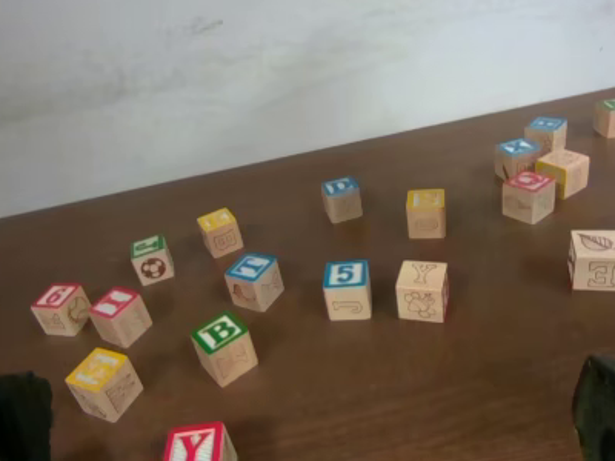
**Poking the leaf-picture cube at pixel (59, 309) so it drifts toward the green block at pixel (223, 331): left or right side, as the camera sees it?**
left

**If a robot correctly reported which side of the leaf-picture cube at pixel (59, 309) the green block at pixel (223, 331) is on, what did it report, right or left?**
right

